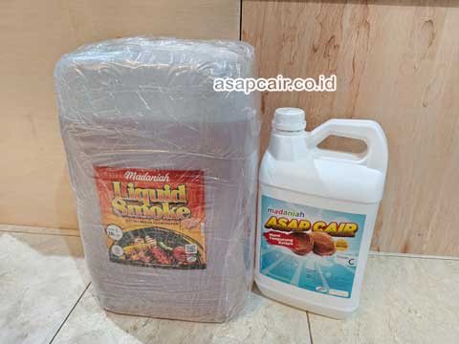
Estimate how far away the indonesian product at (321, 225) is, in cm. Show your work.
Edge pixels: (333, 118), (301, 309)
Actual size ≈ 32.2 cm
Size in pixels = √((333 - 301)² + (309 - 118)²) = 194 px
Focal length ≈ 310 px
Depth = focal length · actual size / size in pixels = 310 · 32.2 / 194 = 51.5 cm
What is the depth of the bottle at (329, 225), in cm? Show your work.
Edge pixels: (336, 118), (299, 308)
Actual size ≈ 32.3 cm
Size in pixels = √((336 - 299)² + (308 - 118)²) = 194 px
Depth = focal length · actual size / size in pixels = 310 · 32.3 / 194 = 51.6 cm
